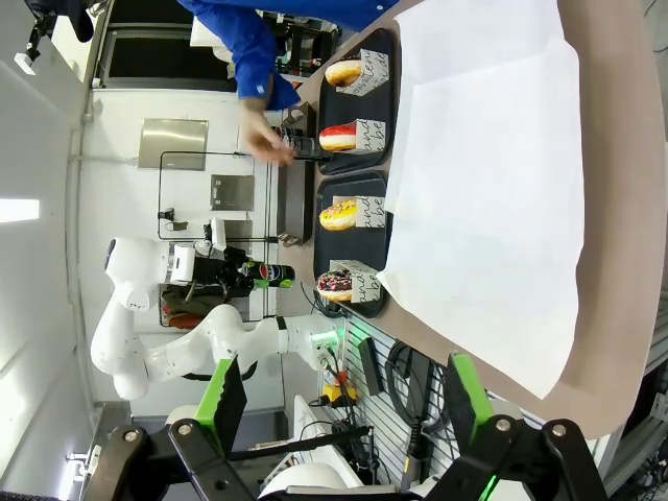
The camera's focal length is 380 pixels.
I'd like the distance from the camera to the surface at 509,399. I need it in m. 0.38 meters
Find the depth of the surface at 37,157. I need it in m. 2.66 meters
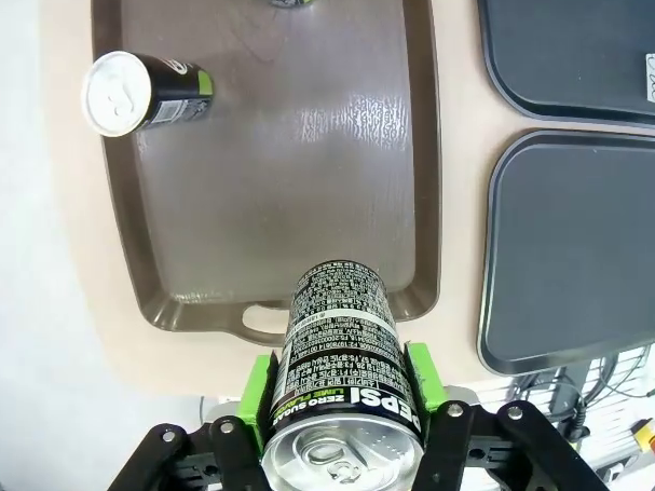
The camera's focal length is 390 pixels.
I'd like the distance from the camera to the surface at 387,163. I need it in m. 0.33 meters
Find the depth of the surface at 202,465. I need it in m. 0.09 meters
